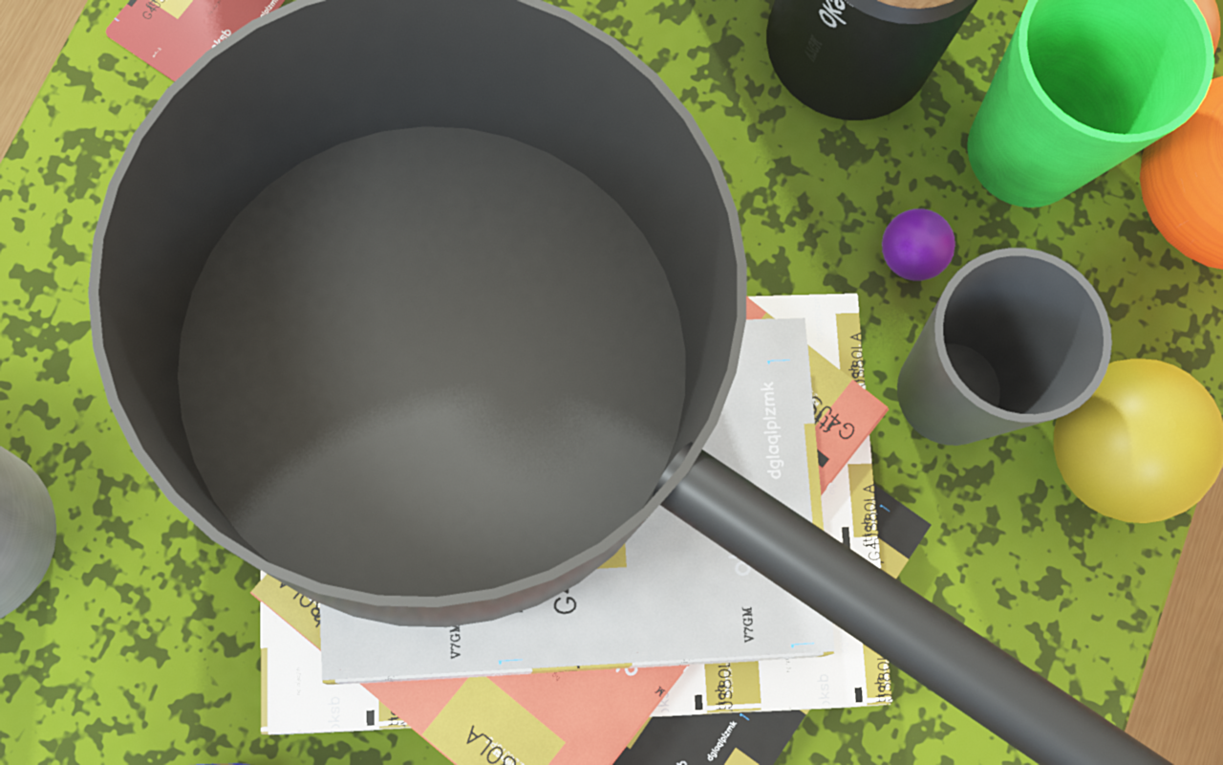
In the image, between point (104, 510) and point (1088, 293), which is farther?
point (104, 510)

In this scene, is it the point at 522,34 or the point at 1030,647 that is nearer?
the point at 522,34

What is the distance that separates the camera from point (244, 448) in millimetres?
591

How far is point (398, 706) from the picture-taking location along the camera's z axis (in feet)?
1.962

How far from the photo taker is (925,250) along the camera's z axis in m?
0.677

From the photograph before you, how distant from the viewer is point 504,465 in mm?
596

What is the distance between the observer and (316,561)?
584 mm

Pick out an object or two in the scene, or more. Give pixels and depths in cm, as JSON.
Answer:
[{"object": "ball", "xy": [918, 244], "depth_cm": 67.7}, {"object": "cup", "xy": [1093, 84], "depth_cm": 69.6}]

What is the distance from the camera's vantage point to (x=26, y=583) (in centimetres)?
63.4

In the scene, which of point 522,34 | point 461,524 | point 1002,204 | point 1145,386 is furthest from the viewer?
point 1002,204

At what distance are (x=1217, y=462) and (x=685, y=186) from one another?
254mm

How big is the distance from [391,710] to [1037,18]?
370mm

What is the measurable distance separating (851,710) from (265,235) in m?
0.300

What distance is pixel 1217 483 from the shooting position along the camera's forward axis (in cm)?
137.9

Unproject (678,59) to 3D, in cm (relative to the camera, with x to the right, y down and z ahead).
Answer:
(3.0, -14.3, 72.0)

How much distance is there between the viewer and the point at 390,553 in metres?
0.586

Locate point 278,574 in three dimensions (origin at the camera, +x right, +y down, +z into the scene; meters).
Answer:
(-0.097, 0.056, 0.472)

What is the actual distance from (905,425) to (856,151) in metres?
0.124
